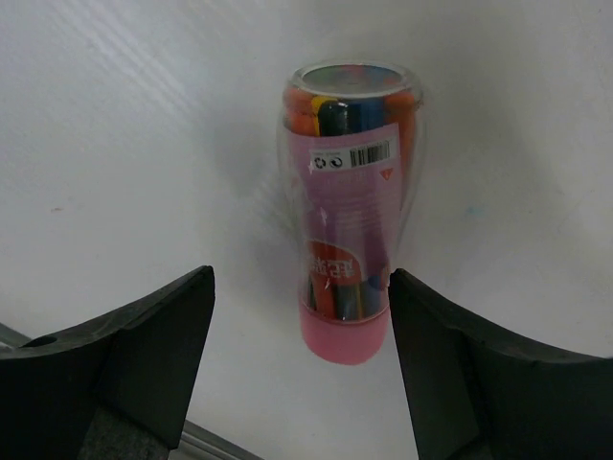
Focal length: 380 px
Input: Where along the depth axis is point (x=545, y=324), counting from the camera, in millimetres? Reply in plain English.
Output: From where the picture was taken, point (x=545, y=324) is about 207 millimetres away.
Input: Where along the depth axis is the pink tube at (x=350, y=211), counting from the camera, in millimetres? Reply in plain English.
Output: From where the picture was taken, the pink tube at (x=350, y=211) is about 124 millimetres away.
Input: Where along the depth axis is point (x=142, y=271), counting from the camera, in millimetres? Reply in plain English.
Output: From where the picture was taken, point (x=142, y=271) is about 198 millimetres away.
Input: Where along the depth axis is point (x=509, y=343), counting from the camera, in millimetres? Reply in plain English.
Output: From where the picture was taken, point (x=509, y=343) is about 76 millimetres away.
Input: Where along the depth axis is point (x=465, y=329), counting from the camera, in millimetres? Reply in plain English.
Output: From where the picture was taken, point (x=465, y=329) is about 85 millimetres away.
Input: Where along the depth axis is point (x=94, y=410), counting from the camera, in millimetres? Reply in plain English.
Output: From where the picture was taken, point (x=94, y=410) is about 70 millimetres away.
